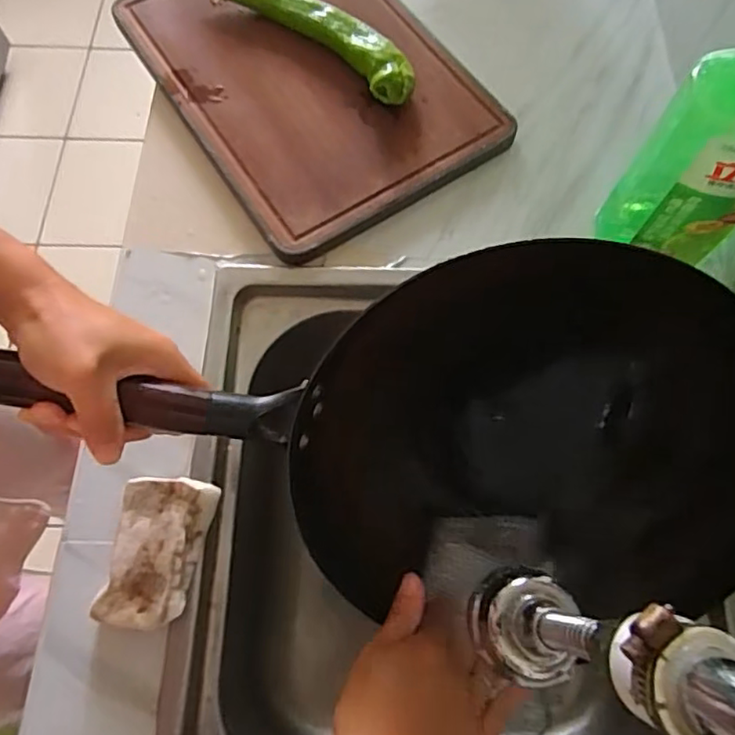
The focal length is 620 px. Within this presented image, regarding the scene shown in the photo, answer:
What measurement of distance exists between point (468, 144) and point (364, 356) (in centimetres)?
28.2

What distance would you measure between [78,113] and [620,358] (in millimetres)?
1615

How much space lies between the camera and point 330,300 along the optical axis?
532 millimetres

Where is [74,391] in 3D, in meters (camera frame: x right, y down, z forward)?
(-0.160, 0.012, 0.345)

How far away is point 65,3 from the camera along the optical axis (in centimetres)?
163.4

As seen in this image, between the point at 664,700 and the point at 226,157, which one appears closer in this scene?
the point at 664,700

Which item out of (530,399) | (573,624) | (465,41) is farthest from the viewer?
(465,41)

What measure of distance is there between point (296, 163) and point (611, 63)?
35.2cm

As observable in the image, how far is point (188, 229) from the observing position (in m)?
0.55

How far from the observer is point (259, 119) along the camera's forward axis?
1.895ft

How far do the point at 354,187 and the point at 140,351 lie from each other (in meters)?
0.26

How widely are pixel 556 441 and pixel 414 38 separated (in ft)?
1.46

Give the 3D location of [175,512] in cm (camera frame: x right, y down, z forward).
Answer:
(-13.4, 9.9, 44.7)

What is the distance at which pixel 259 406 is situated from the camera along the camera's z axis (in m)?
0.38

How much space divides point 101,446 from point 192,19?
475 mm

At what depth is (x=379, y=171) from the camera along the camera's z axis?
1.789 ft

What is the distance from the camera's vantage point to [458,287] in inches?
13.84

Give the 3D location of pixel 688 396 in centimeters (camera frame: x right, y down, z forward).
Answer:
(18.1, 1.5, 35.1)

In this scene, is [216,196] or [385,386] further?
[216,196]

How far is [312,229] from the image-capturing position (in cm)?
52.5

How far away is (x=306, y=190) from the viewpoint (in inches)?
21.37

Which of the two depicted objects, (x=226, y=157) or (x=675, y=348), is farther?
(x=226, y=157)

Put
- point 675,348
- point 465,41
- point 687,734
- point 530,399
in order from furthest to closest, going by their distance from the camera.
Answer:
point 465,41 → point 530,399 → point 675,348 → point 687,734
